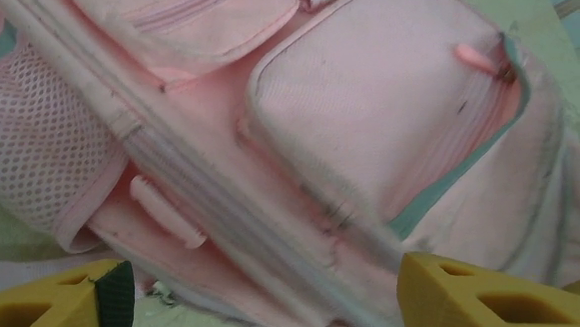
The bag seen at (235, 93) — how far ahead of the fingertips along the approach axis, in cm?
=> 11.2
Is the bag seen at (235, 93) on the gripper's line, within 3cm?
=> yes
